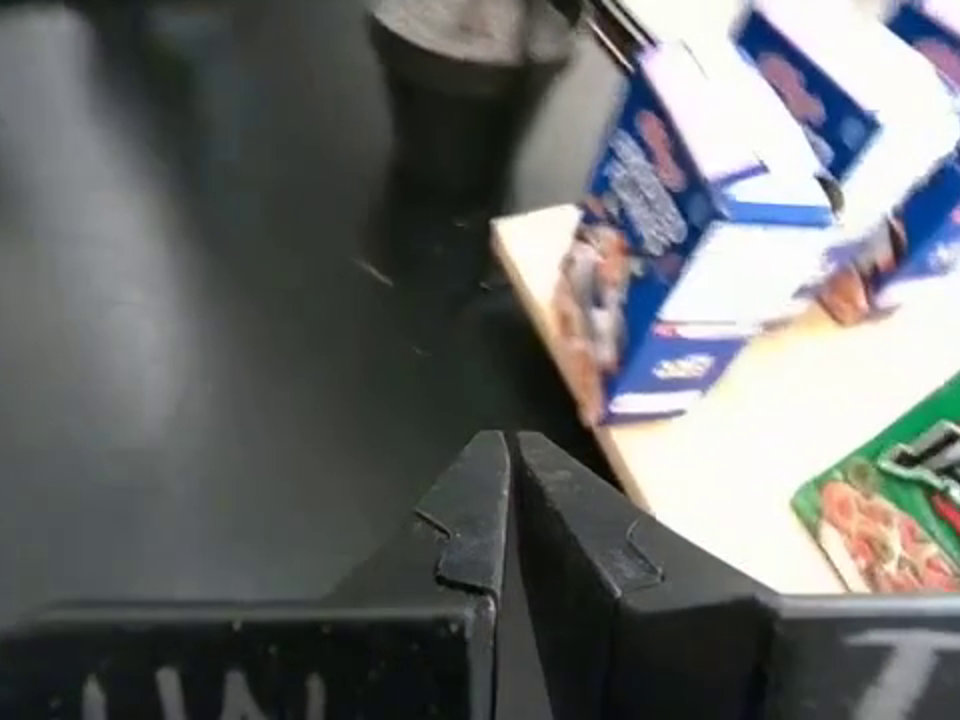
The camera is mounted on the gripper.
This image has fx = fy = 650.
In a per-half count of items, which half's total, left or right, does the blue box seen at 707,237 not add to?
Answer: Left.
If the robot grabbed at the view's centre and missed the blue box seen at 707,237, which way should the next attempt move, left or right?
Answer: Right.
